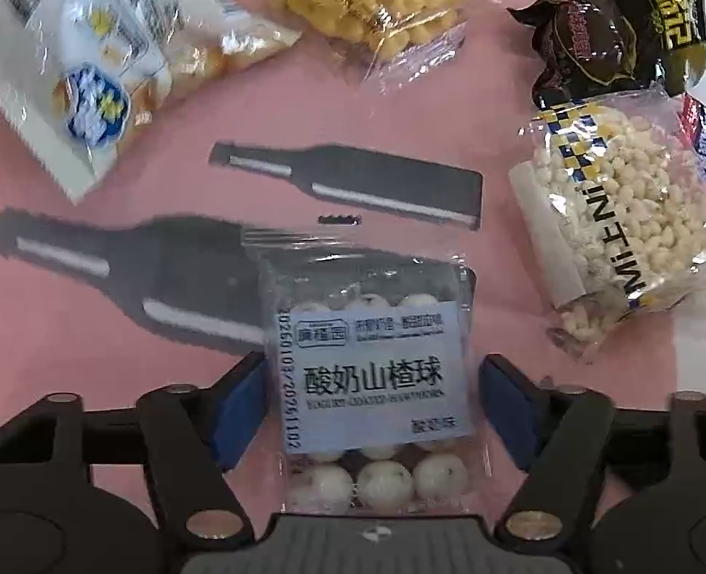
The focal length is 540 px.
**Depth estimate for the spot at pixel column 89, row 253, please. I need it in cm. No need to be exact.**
around 17 cm

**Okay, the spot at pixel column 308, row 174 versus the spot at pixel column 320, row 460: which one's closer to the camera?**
the spot at pixel column 320, row 460

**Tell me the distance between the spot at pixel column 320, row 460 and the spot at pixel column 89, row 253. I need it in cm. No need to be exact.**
around 10 cm

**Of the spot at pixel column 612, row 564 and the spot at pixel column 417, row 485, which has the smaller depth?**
the spot at pixel column 612, row 564

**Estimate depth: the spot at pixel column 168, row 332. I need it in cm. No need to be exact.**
around 16 cm

